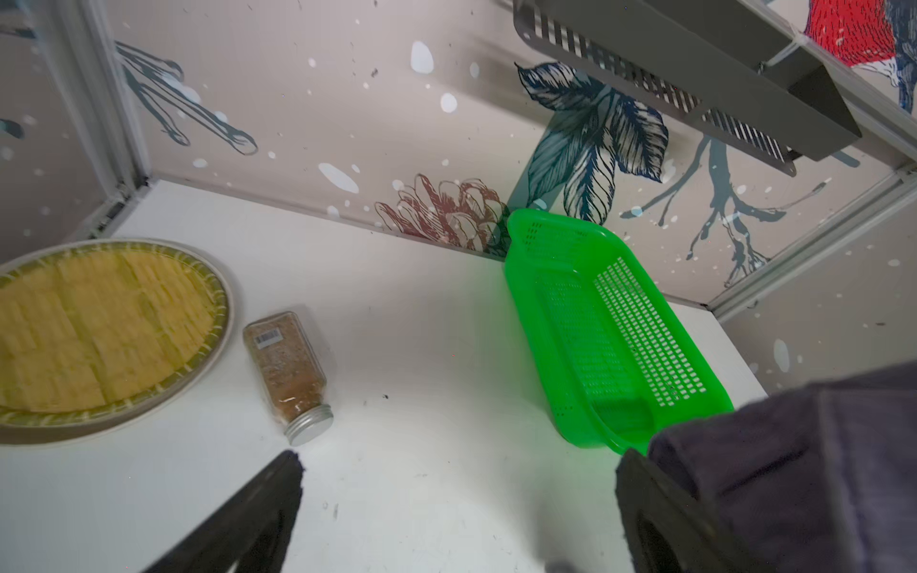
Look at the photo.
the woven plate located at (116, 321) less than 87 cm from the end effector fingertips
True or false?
True
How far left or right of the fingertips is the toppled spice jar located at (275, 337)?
17.5 cm left
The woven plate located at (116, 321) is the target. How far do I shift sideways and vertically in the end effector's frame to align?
32.3 cm left, then 8.2 cm down
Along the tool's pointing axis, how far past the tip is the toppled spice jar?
19.2 cm
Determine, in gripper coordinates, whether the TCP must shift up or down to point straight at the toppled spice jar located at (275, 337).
Down
